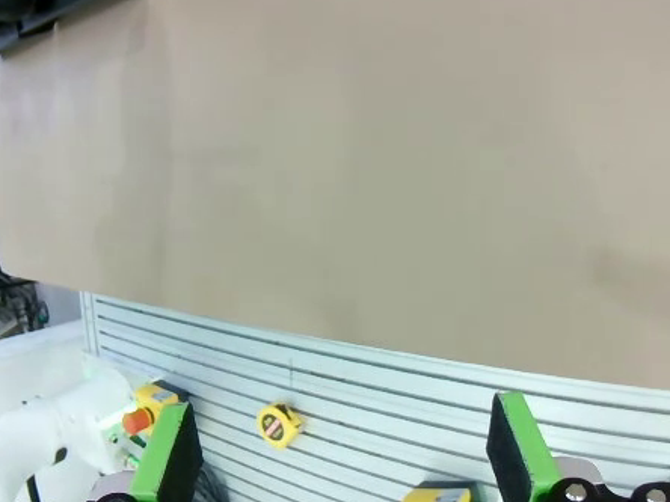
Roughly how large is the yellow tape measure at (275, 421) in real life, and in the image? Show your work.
Real size ~ 5.5 cm
Endpoints: (263, 409), (292, 438)
Size in pixels = sqrt((292 - 263)**2 + (438 - 409)**2) = 41 px
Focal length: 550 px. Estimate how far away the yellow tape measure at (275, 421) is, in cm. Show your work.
Distance = focal length * real size / size in pixels = 550 * 5.5 / 41 = 73.8 cm
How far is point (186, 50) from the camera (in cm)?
53.3
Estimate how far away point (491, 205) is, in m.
0.386
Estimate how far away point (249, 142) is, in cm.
50.3
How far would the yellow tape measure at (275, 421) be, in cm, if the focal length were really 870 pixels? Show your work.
Distance = focal length * real size / size in pixels = 870 * 5.5 / 41 = 116.7 cm
